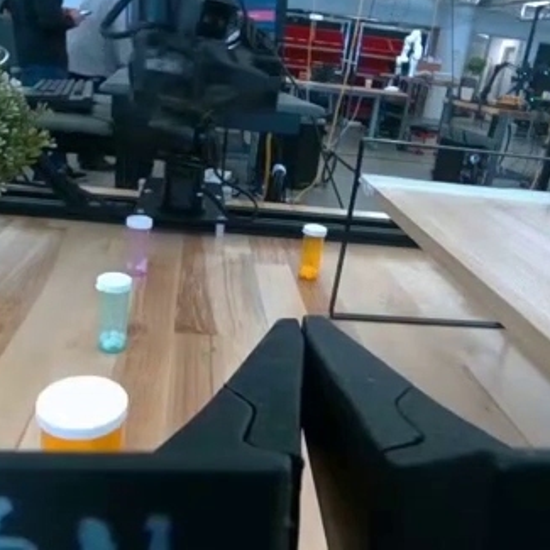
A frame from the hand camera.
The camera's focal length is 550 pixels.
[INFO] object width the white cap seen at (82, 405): 4.3 cm
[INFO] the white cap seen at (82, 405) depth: 27.3 cm
